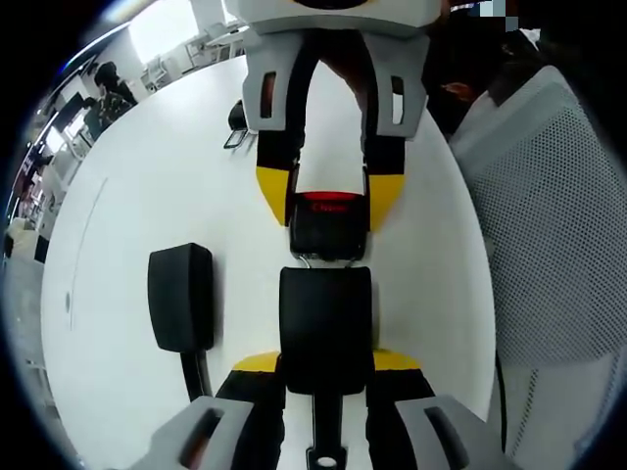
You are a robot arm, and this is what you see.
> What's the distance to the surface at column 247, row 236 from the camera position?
5.9 in
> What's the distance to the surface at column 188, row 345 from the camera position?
4.0 in
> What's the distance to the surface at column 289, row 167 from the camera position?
4.4 in
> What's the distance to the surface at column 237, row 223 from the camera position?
6.0 in
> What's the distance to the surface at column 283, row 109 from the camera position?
3.5 in
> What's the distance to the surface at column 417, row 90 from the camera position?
3.0 in
